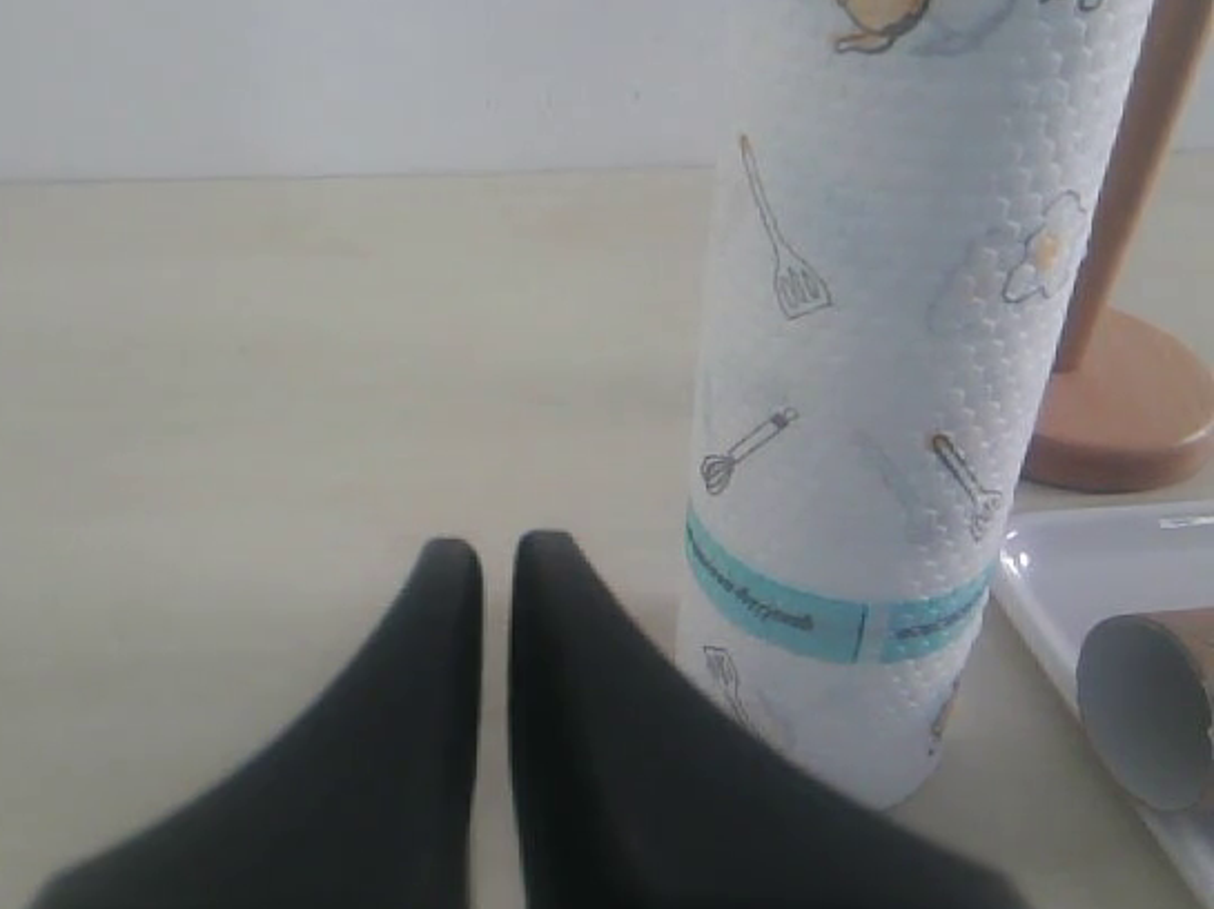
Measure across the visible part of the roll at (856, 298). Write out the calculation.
True size ≈ 7.5 cm
Opposite edges: (708, 256), (1055, 355)
Apparent size = √((1055 - 708)² + (355 - 256)²) = 361 px
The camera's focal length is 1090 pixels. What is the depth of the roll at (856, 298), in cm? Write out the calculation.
Distance from the camera = focal length · true size / apparent size = 1090 · 7.5 / 361 = 22.6 cm
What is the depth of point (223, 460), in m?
0.433
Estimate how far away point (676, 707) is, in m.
0.080
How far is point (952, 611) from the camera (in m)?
0.265
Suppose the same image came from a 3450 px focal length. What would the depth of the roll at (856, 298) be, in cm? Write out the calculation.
Distance from the camera = focal length · true size / apparent size = 3450 · 7.5 / 361 = 71.7 cm
